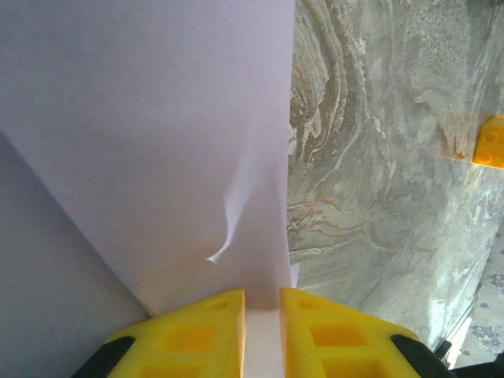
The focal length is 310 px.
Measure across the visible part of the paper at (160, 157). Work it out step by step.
Real span ≈ 6.1 cm
Endpoints: (24, 157), (287, 157)
Span in pixels = 287 - 24 = 263 px
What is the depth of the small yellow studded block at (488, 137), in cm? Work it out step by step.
Real span ≈ 3.5 cm
Endpoints: (488, 120), (488, 165)
Span in pixels = 165 - 120 = 45 px
Depth = focal length · real span / span in pixels = 310 · 3.5 / 45 = 24.1 cm
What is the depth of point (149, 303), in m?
0.07
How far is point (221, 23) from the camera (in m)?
0.06
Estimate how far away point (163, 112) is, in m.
0.06
